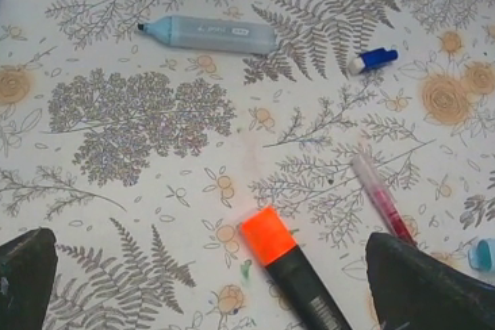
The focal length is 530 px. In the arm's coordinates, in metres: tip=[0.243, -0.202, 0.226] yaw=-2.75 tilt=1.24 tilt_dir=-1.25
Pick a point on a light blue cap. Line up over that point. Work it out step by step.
Light blue cap: at (491, 256)
Going straight down, the gripper lands at: (153, 318)
Gap right in the picture ≈ 0.231 m
Gap up in the picture ≈ 0.044 m
Picture right, in the arm's axes = (cos(yaw), sin(yaw)) = (cos(-2.75), sin(-2.75)) = (-0.924, -0.382)
Picture up, in the arm's axes = (-sin(yaw), cos(yaw)) = (0.382, -0.924)
Move = gap right * picture right + gap up * picture up = 0.231 * (-0.924, -0.382) + 0.044 * (0.382, -0.924) = (-0.197, -0.129) m
Goal = tip + move = (0.243, -0.202) + (-0.197, -0.129) = (0.046, -0.331) m
Length of the move = sqrt((-0.197)^2 + (-0.129)^2) = 0.235 m
Lined up before moving (within 0.02 m)? 0.235 >= 0.02, so no
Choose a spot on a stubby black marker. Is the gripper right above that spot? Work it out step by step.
Stubby black marker: at (269, 240)
Going straight down, the gripper lands at: (153, 318)
Gap right in the picture ≈ 0.072 m
Gap up in the picture ≈ 0.049 m
Picture right, in the arm's axes = (cos(yaw), sin(yaw)) = (cos(-2.75), sin(-2.75)) = (-0.924, -0.382)
Picture up, in the arm's axes = (-sin(yaw), cos(yaw)) = (0.382, -0.924)
Move = gap right * picture right + gap up * picture up = 0.072 * (-0.924, -0.382) + 0.049 * (0.382, -0.924) = (-0.048, -0.073) m
Goal = tip + move = (0.243, -0.202) + (-0.048, -0.073) = (0.195, -0.275) m
Length of the move = sqrt((-0.048)^2 + (-0.073)^2) = 0.087 m
Lined up (within 0.02 m)? 0.087 >= 0.02, so no
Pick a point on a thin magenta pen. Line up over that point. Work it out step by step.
Thin magenta pen: at (371, 181)
Going straight down, the gripper lands at: (153, 318)
Gap right in the picture ≈ 0.150 m
Gap up in the picture ≈ 0.096 m
Picture right, in the arm's axes = (cos(yaw), sin(yaw)) = (cos(-2.75), sin(-2.75)) = (-0.924, -0.382)
Picture up, in the arm's axes = (-sin(yaw), cos(yaw)) = (0.382, -0.924)
Move = gap right * picture right + gap up * picture up = 0.150 * (-0.924, -0.382) + 0.096 * (0.382, -0.924) = (-0.102, -0.146) m
Goal = tip + move = (0.243, -0.202) + (-0.102, -0.146) = (0.141, -0.348) m
Length of the move = sqrt((-0.102)^2 + (-0.146)^2) = 0.178 m
Lined up before moving (within 0.02 m)? 0.178 >= 0.02, so no
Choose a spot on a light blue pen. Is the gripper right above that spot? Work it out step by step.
Light blue pen: at (173, 30)
Going straight down, the gripper lands at: (153, 318)
Gap right in the picture ≈ 0.004 m
Gap up in the picture ≈ 0.202 m
Picture right, in the arm's axes = (cos(yaw), sin(yaw)) = (cos(-2.75), sin(-2.75)) = (-0.924, -0.382)
Picture up, in the arm's axes = (-sin(yaw), cos(yaw)) = (0.382, -0.924)
Move = gap right * picture right + gap up * picture up = 0.004 * (-0.924, -0.382) + 0.202 * (0.382, -0.924) = (0.073, -0.188) m
Goal = tip + move = (0.243, -0.202) + (0.073, -0.188) = (0.316, -0.390) m
Length of the move = sqrt(0.073^2 + (-0.188)^2) = 0.202 m
Lined up (within 0.02 m)? 0.202 >= 0.02, so no
